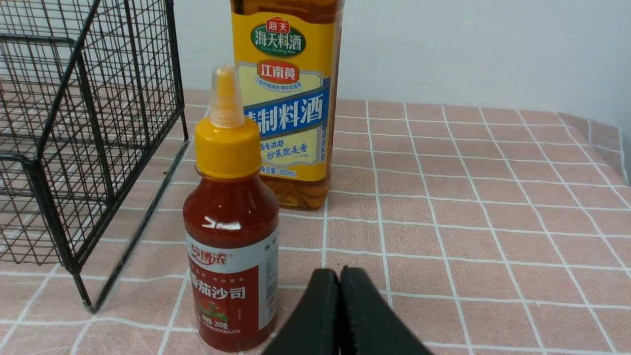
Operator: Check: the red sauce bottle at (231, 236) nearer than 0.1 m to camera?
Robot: Nope.
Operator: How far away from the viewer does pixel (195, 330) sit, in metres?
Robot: 0.311 m.
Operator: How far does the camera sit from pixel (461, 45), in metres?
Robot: 0.600 m.
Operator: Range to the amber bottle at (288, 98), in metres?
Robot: 0.355 m.
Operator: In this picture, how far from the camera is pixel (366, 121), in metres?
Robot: 0.586 m.
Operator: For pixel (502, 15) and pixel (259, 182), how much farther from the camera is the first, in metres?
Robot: 0.312 m.
